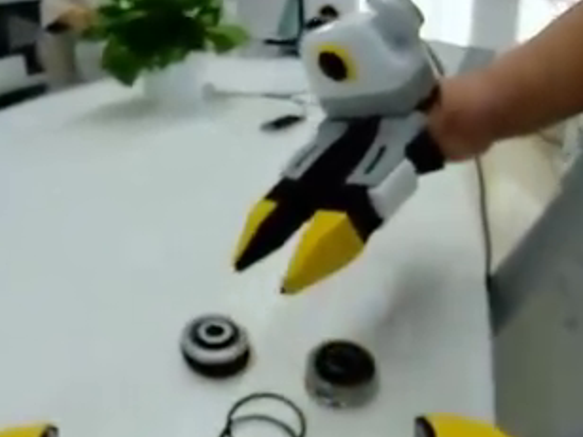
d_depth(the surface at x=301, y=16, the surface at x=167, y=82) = 1.210 m
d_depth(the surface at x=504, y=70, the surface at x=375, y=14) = 0.049 m
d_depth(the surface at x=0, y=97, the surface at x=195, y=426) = 1.823 m
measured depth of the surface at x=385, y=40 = 0.220 m
